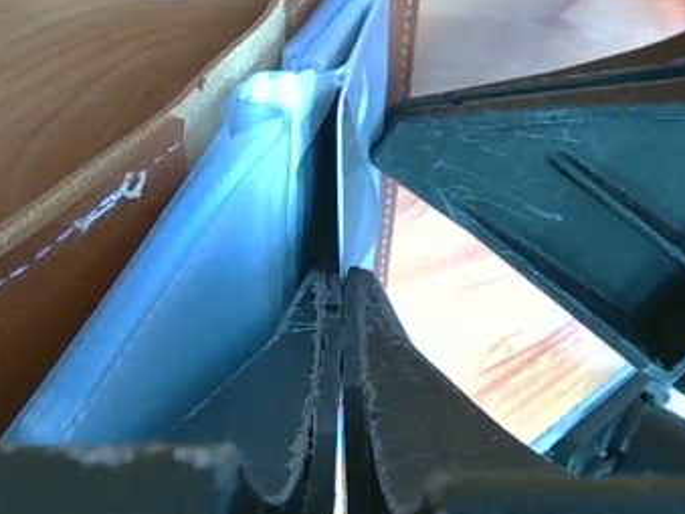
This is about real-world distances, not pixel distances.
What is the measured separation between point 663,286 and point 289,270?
0.089 metres

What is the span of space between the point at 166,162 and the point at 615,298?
108 mm

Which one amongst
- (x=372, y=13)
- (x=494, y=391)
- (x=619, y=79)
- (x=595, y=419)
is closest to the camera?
(x=372, y=13)

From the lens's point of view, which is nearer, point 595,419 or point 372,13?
point 372,13

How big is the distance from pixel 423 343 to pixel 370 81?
0.122 meters

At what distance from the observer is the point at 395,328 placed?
0.377ft

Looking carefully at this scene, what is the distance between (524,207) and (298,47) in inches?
2.42

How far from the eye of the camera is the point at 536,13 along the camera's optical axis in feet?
0.772

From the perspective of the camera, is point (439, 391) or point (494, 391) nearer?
point (439, 391)

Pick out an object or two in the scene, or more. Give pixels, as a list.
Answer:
- brown cover [81,274]

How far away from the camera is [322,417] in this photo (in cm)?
8.6

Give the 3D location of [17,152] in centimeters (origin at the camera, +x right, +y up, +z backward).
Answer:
(-4.7, 1.5, -12.4)

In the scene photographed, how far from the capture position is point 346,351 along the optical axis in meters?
0.105

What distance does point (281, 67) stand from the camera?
0.145 m

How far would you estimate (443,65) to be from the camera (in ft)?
0.680

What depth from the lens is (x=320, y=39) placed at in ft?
0.489

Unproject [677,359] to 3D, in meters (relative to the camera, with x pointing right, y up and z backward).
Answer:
(0.069, -0.021, -0.183)

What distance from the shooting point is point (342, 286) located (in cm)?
13.3
